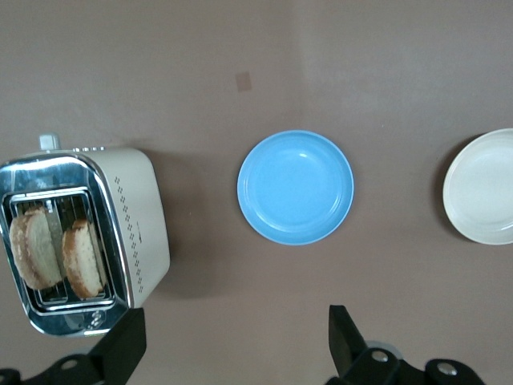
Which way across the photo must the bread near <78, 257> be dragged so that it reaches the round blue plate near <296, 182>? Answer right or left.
right
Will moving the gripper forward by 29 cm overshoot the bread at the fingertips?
yep
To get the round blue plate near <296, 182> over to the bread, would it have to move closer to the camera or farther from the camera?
closer
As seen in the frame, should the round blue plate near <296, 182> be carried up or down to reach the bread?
down
